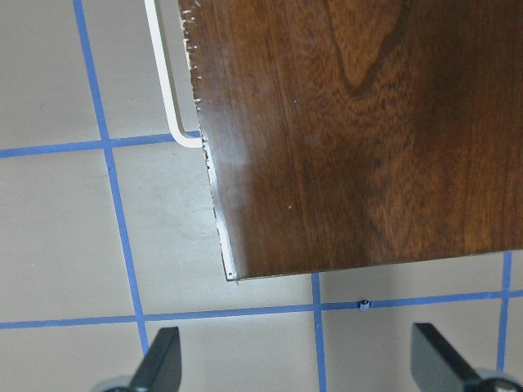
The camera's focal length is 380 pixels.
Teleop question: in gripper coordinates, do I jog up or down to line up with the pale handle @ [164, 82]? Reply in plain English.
In the tool frame, the vertical direction toward the pale handle @ [164, 82] is up.

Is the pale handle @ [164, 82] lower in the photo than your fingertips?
No.

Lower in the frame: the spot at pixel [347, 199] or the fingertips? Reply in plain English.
The fingertips are lower in the frame.

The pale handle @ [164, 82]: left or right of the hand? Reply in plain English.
The lateral correction needed for the pale handle @ [164, 82] is to the left.

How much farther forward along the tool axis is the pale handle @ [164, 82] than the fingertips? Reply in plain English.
Along where the gripper points, the separation between its tips and the pale handle @ [164, 82] is 6.1 in.

